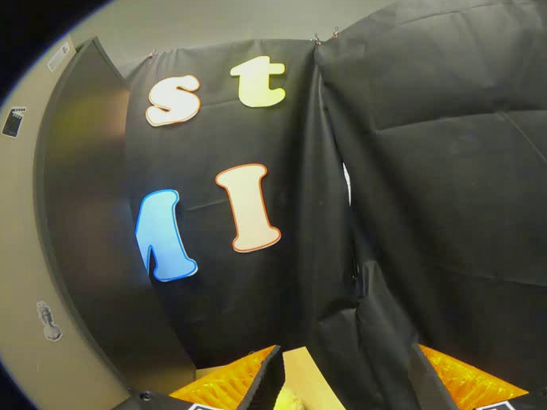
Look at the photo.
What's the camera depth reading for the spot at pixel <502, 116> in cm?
~30.4 cm.
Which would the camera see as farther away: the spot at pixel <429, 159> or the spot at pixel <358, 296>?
The spot at pixel <358, 296>.
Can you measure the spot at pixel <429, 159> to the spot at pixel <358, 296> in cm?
~52.3 cm.
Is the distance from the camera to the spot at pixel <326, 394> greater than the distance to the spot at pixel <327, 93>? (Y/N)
N.
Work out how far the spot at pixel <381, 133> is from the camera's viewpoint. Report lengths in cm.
~58.5 cm.
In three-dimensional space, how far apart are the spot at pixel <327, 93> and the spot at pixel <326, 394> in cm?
~100.9 cm.
